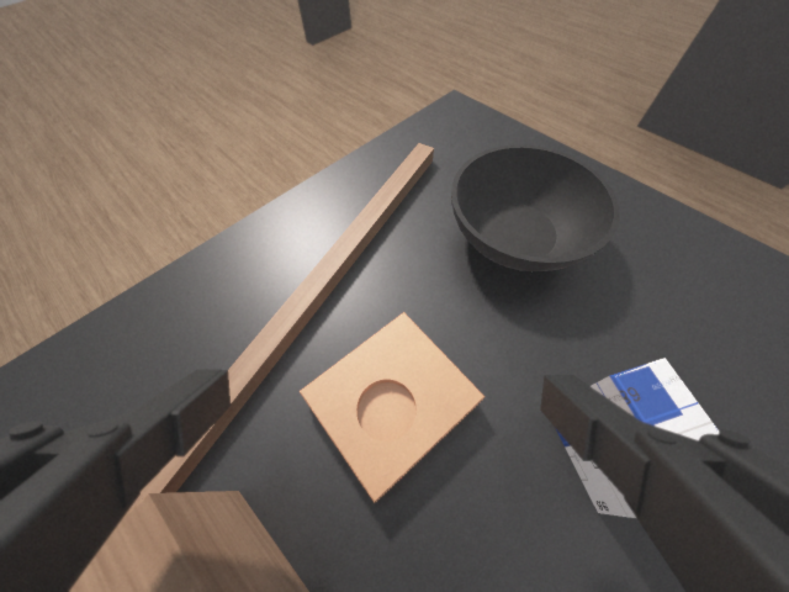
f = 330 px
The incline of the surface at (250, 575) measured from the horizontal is 90°.
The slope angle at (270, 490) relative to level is 0°.
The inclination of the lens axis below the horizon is 60°.
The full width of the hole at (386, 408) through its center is 3 cm.
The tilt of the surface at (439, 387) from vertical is 90°.
